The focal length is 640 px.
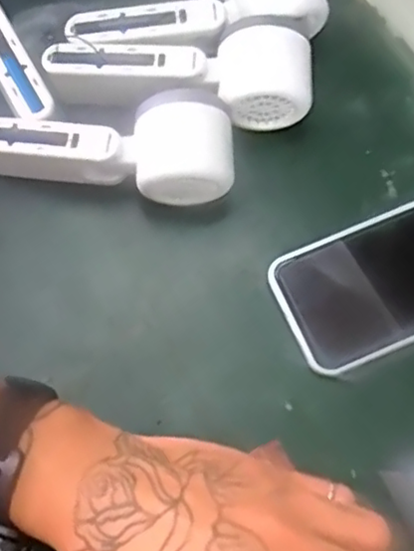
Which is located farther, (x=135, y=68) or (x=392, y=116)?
(x=392, y=116)

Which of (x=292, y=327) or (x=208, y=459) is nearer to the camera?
(x=208, y=459)

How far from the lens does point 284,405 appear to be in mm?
379

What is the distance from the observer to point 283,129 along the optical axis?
0.417m

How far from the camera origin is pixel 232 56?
38.9 cm

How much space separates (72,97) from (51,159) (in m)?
0.051

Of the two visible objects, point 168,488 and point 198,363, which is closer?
point 168,488

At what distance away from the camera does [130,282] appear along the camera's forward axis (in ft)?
1.293

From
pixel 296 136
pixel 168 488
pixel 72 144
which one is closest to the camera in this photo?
pixel 168 488

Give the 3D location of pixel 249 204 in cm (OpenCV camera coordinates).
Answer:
(2.6, -4.5, 40.4)

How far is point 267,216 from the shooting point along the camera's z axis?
40.2cm

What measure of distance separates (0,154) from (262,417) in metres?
0.215

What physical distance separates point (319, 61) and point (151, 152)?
14.6 centimetres

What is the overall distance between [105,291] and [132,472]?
13.2 cm

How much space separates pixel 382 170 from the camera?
419 mm

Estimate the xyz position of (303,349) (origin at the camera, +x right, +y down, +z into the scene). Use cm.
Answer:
(5.4, 4.1, 38.1)

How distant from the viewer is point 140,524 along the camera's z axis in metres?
0.276

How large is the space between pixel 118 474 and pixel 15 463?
0.045 meters

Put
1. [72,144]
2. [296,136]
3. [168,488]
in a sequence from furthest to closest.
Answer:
1. [296,136]
2. [72,144]
3. [168,488]

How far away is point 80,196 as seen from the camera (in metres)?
0.404

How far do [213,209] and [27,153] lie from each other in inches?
4.70

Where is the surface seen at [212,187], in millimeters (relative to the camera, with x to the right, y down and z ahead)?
(3, -53, 379)

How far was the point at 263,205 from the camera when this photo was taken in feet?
1.324
